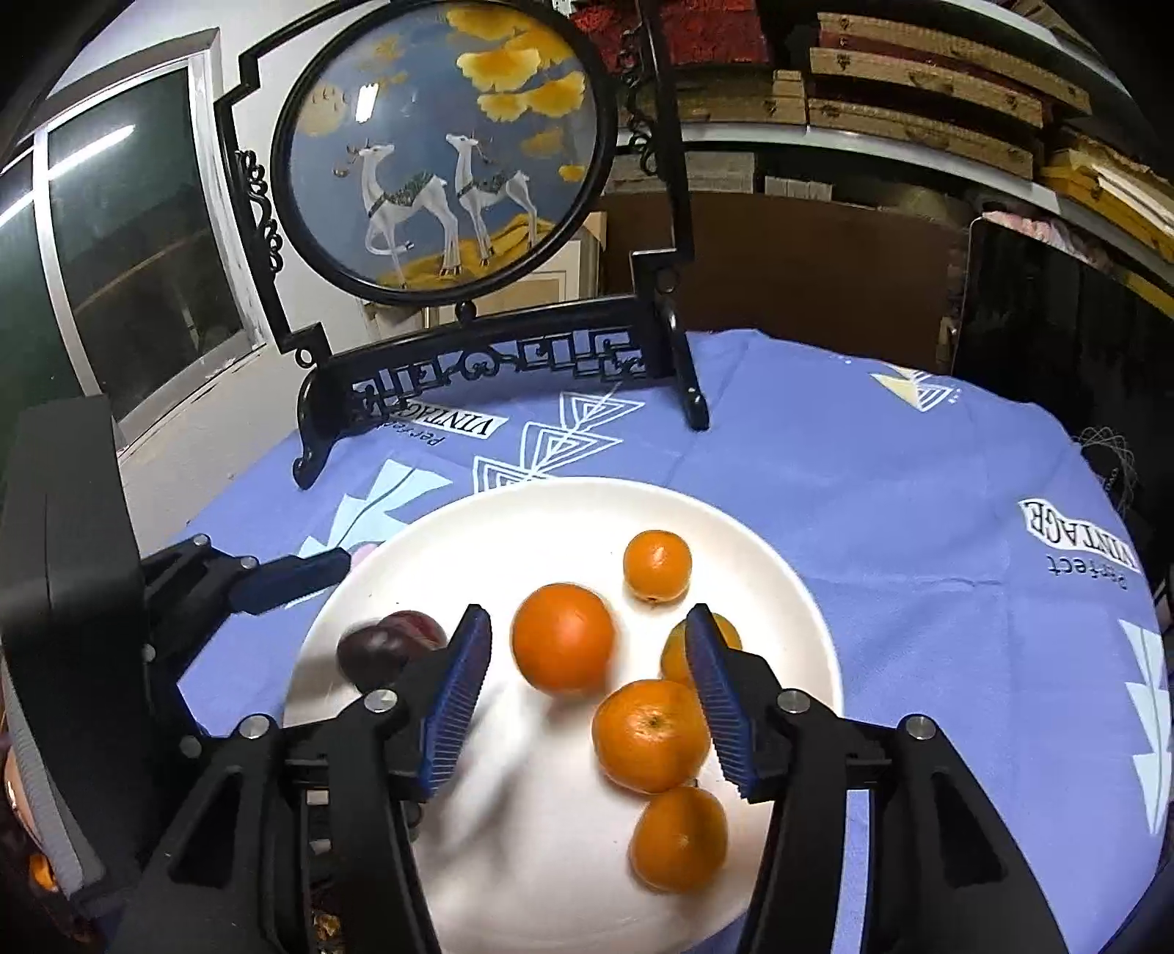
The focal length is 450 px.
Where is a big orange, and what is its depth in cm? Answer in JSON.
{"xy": [562, 638], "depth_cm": 15.4}
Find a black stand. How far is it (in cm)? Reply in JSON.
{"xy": [447, 147], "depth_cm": 26.7}
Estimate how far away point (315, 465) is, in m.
0.390
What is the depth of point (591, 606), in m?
0.164
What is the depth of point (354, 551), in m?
0.295
